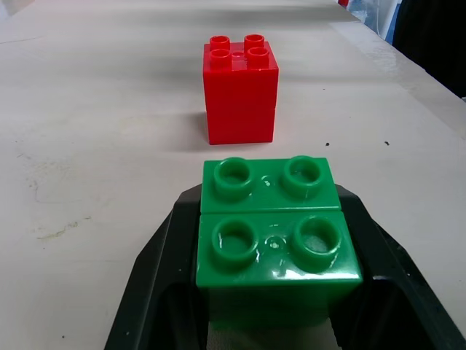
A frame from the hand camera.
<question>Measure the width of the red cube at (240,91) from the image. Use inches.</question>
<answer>roughly 1.2 in</answer>
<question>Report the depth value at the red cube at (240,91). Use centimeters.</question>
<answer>roughly 11.9 cm</answer>
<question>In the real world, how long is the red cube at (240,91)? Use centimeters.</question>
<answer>roughly 4.8 cm</answer>
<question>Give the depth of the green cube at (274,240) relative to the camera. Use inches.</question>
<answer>roughly 2.5 in</answer>
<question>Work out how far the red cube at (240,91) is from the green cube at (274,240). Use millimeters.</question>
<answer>roughly 75 mm</answer>
